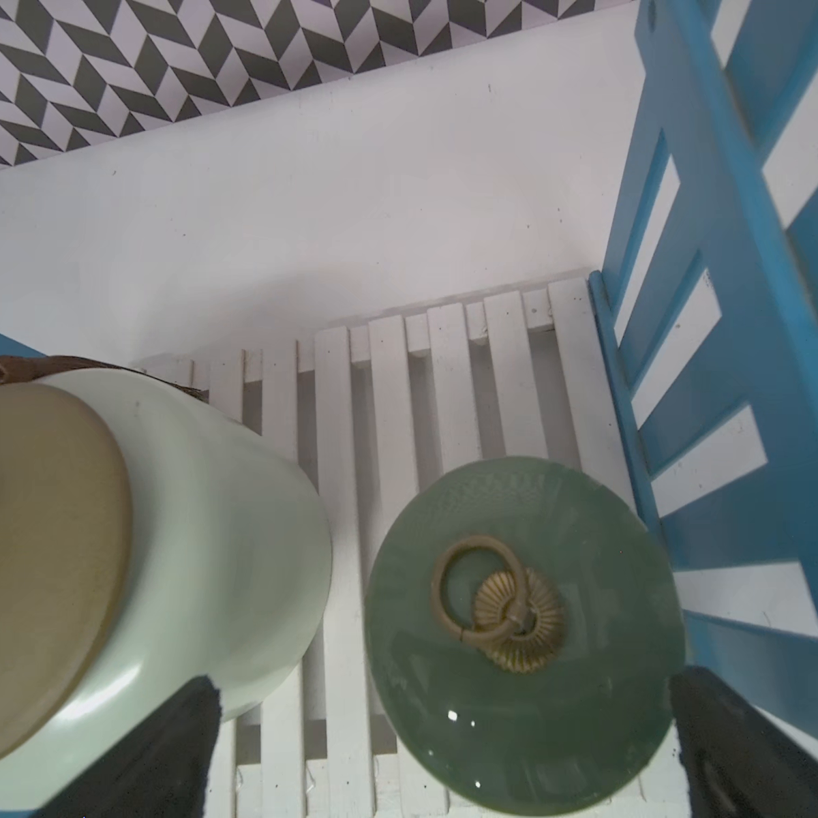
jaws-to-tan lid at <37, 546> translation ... Left: 10.9cm, up: 0.2cm, forward: 3.7cm.
